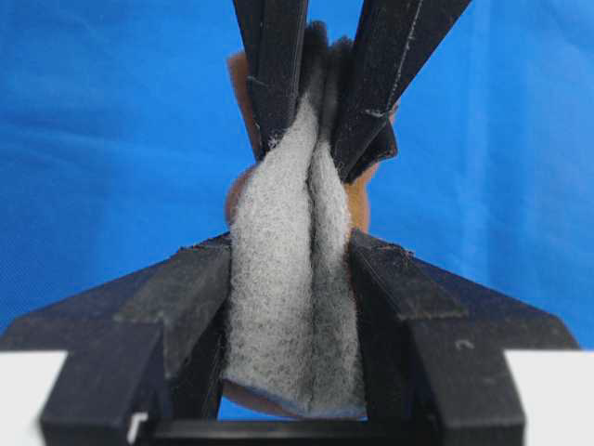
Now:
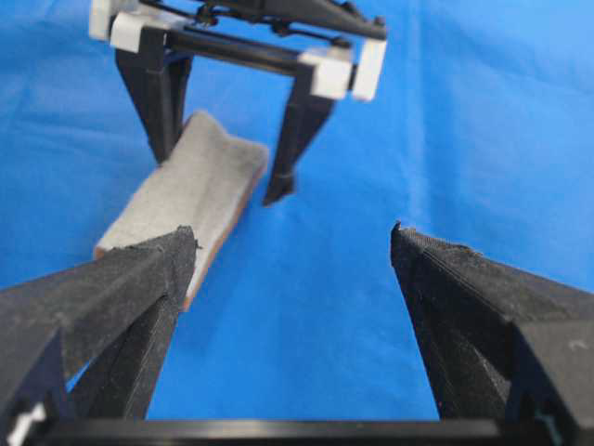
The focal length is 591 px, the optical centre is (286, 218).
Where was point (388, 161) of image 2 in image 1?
[440, 182]
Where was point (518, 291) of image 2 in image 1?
on the gripper
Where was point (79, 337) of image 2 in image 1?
on the gripper
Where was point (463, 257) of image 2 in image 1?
on the gripper
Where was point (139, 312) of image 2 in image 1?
on the gripper
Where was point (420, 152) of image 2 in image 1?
[480, 171]
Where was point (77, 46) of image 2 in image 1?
[66, 15]
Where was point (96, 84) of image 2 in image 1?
[89, 69]
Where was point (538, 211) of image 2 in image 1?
out of view
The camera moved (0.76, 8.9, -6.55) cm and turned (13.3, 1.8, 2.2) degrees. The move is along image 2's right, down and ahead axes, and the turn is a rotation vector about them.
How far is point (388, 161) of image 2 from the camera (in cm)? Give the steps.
Match in image 1: (440, 182)
Lens distortion: small
Corrected for the turn = (440, 182) rotated by (-13.3, -1.8, -2.2) degrees = (423, 314)
Parallax in y = 314 − 161 = 153 px
Pixels from centre = 314 − 218 = 96 px
Depth = (focal length × move down − pixels from centre × move ahead) / parallax = (591 × 8.9 − 96 × (-6.55)) / 153 = (5259.9 − (-628.8)) / 153 = 5888.7 / 153 = 38.5 cm
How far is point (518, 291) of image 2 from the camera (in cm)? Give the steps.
Match in image 1: it moves with the camera, so can't triangulate
Depth by eye ≈ 10.7 cm
